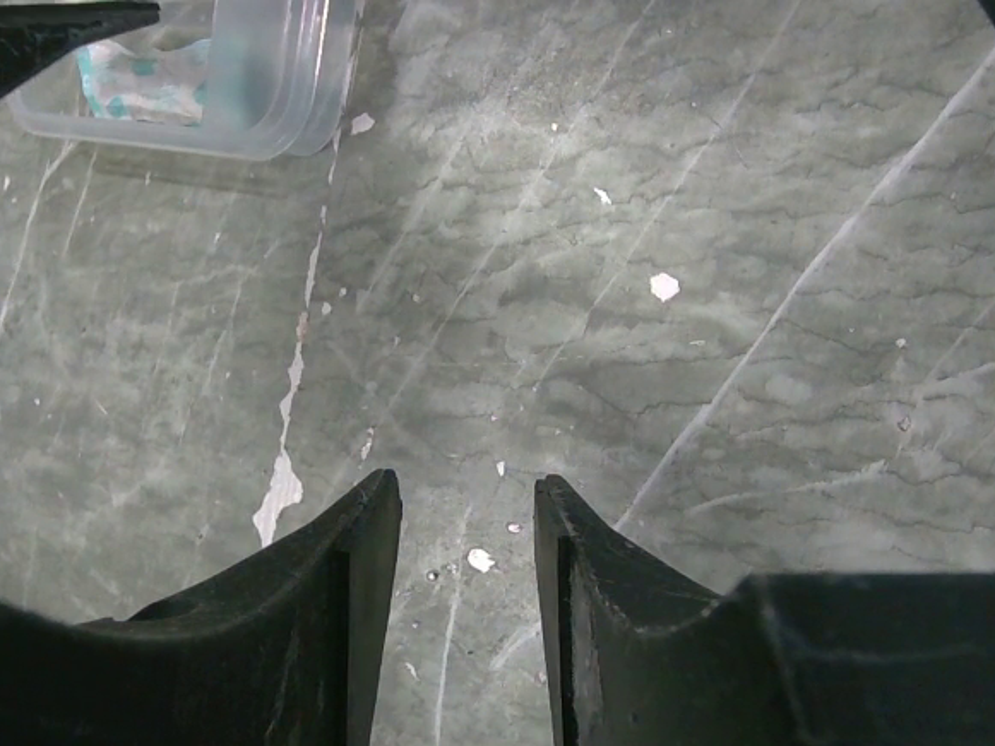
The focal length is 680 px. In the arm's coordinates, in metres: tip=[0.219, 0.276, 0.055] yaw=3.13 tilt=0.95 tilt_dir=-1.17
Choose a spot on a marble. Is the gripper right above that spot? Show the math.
Marble: at (797, 158)
Going straight down, the gripper lands at: (558, 461)
Offset right in the image ≈ 0.060 m
Offset up in the image ≈ 0.076 m
Image right, in the arm's axes = (cos(yaw), sin(yaw)) = (cos(3.13), sin(3.13)) = (-1.000, 0.012)
Image up, in the arm's axes = (-sin(yaw), cos(yaw)) = (-0.012, -1.000)
Move = offset right × image right + offset up × image up = 0.060 × (-1.000, 0.012) + 0.076 × (-0.012, -1.000) = (-0.061, -0.075) m
Goal = tip + move = (0.219, 0.276) + (-0.061, -0.075) = (0.158, 0.201) m
Length of the move = √((-0.061)² + (-0.075)²) = 0.097 m
Lined up (within 0.02 m)? 0.097 ≥ 0.02, so no
